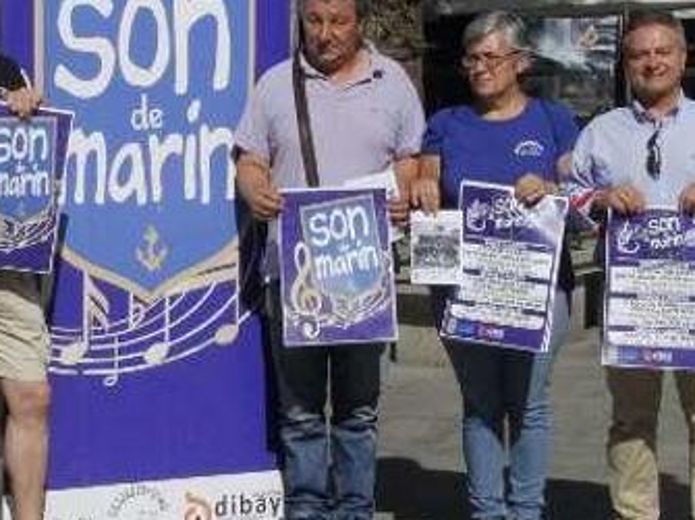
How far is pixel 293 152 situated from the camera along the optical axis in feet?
27.6

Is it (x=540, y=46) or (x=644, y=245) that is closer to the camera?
(x=644, y=245)

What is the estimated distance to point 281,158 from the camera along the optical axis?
8430 millimetres

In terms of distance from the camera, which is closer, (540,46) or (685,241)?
(685,241)

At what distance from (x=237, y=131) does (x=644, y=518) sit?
5.76 ft

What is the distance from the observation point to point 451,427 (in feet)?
38.4

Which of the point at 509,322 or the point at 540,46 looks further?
the point at 540,46

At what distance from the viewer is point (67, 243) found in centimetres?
840

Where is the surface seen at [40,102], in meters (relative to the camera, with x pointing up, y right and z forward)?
(0.46, -0.91, 7.94)

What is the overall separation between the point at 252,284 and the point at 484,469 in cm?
97

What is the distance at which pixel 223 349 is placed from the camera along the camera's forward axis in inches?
346

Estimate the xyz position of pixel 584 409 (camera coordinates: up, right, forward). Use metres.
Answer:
(-0.68, 1.07, 12.36)

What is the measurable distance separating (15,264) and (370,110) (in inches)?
50.5

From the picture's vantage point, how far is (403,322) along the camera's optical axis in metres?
14.0

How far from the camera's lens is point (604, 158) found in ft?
27.2

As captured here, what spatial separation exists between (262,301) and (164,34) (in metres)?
0.95

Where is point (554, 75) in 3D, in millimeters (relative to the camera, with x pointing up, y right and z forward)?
(1976, 2219, 28968)

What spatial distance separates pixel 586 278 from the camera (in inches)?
612

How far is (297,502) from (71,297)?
3.27ft

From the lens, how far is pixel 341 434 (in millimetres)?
8619

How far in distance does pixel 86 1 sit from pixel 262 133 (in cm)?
69
